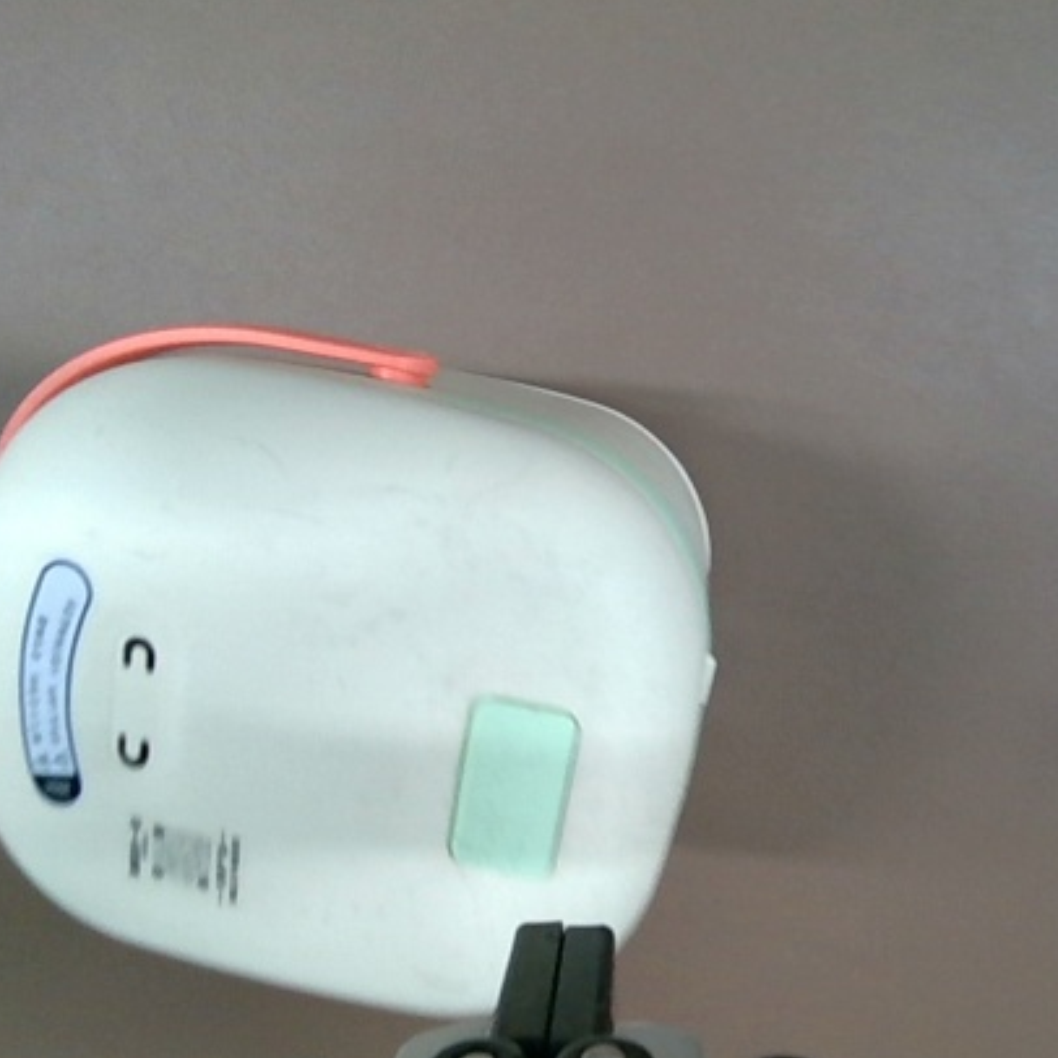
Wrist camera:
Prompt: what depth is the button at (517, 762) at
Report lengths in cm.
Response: Measured from the camera, the button at (517, 762) is 23.8 centimeters away.

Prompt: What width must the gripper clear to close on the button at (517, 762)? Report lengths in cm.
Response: For the button at (517, 762), the width is 2.6 centimeters.

